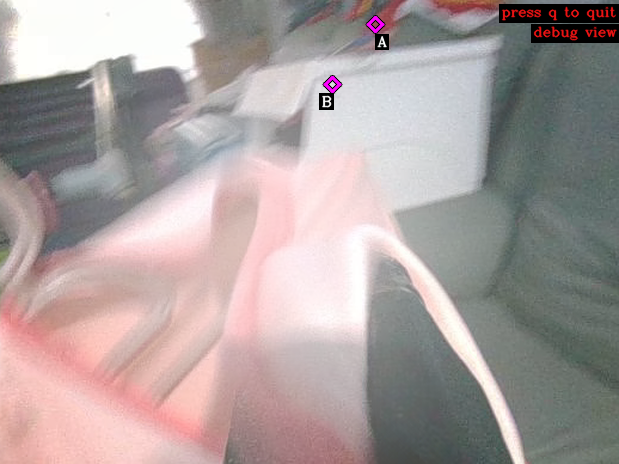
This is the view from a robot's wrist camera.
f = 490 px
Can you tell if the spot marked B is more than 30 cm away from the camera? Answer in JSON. {"value": true}
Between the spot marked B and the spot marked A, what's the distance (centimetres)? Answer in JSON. {"value_cm": 57.5}
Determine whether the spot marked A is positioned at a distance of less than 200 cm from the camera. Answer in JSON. {"value": true}
